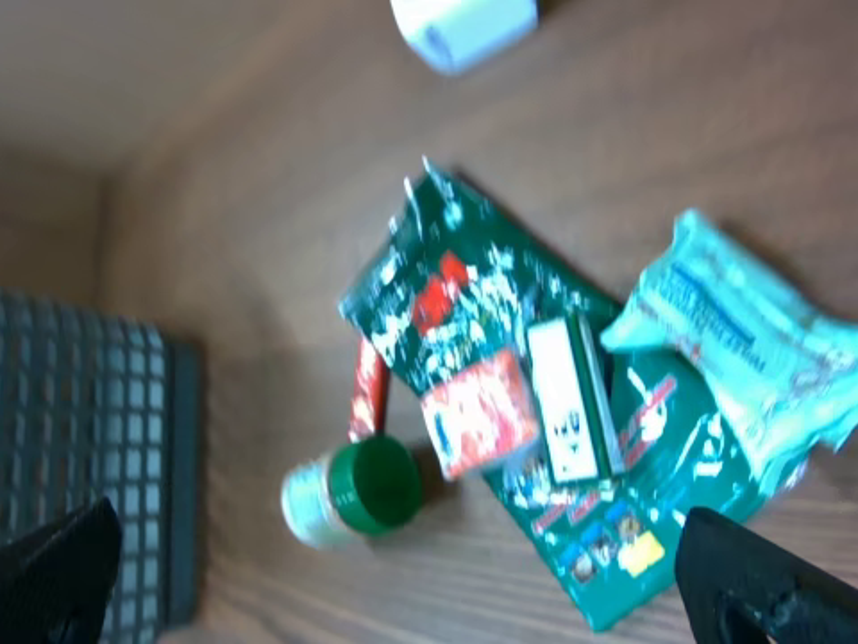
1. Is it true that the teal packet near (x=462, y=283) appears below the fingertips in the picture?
No
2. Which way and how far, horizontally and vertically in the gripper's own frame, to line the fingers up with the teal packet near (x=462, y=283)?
Right: 0.041 metres; down: 0.070 metres
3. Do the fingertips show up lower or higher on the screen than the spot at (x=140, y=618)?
Higher
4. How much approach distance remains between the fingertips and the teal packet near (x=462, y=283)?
0.297 metres
